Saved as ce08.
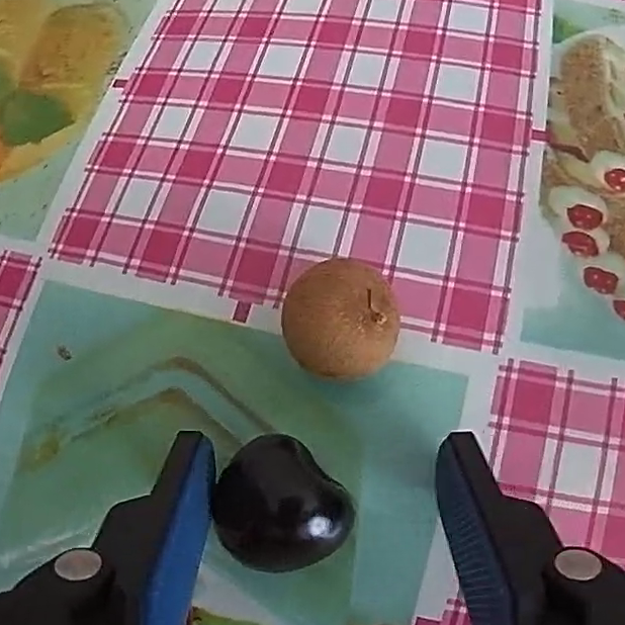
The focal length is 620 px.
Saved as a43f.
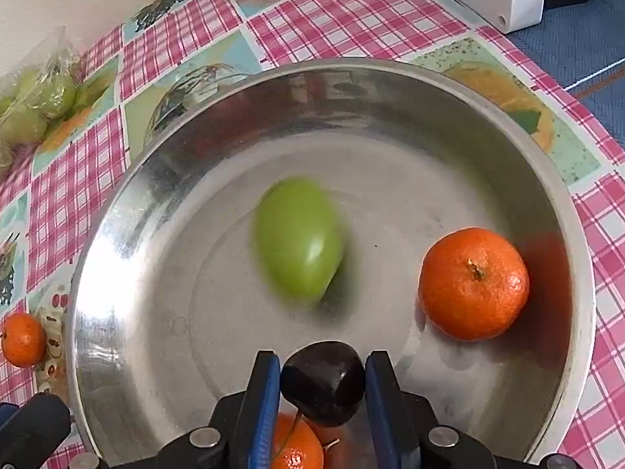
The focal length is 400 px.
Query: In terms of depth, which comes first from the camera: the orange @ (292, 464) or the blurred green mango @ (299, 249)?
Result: orange
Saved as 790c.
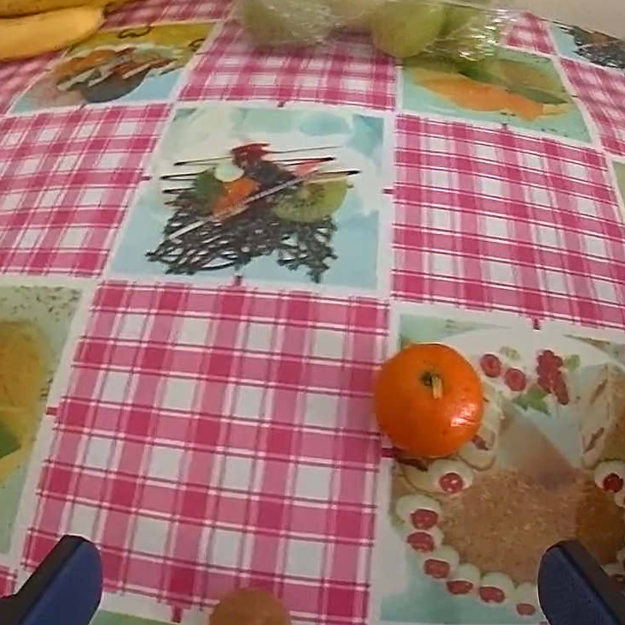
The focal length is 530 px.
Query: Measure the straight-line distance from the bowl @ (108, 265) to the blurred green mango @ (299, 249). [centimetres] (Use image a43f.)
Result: 11.5
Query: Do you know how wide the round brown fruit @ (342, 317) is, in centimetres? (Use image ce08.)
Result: 2.4
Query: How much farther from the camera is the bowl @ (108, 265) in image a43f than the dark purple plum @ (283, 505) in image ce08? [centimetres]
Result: 8.1
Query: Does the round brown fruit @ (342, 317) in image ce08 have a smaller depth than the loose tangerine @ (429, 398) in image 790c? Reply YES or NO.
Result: YES
